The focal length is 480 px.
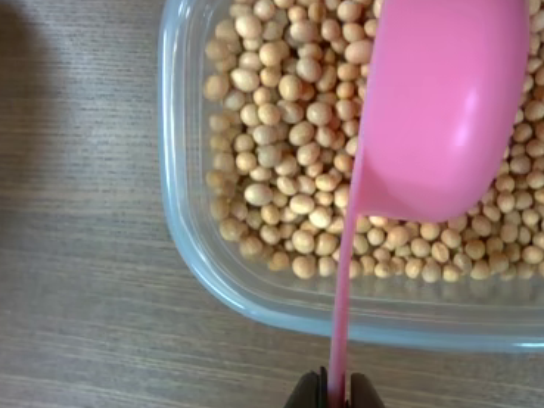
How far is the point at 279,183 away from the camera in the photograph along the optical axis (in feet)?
0.479

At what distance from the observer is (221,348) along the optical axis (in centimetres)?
22.2

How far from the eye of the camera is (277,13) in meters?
0.142

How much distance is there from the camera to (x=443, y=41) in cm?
10.3

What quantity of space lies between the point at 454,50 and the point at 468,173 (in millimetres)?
28

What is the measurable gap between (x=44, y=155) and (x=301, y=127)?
141mm

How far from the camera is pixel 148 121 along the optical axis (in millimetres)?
217

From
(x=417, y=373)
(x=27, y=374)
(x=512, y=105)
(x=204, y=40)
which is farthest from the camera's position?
(x=27, y=374)

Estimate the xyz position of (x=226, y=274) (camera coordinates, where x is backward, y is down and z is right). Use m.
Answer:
(-0.140, 0.020, -0.013)

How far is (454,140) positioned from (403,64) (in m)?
0.021

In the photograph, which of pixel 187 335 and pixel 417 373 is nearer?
pixel 417 373

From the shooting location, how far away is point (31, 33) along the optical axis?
0.739 ft

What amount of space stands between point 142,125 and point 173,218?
93 millimetres

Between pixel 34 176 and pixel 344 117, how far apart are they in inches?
6.19

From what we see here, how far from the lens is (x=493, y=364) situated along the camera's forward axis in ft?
0.630

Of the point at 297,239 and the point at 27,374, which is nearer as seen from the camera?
the point at 297,239

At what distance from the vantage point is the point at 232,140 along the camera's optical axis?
0.147 m

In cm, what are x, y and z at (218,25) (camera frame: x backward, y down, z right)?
(-13.8, -5.0, -1.4)

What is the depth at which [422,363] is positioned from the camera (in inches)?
7.86

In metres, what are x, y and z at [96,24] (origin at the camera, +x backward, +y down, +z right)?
(-0.217, -0.077, -0.074)

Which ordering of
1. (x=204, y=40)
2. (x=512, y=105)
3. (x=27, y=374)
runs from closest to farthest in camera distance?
(x=512, y=105) < (x=204, y=40) < (x=27, y=374)

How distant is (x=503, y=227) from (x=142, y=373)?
0.581 feet

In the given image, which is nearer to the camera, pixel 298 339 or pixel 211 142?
pixel 211 142
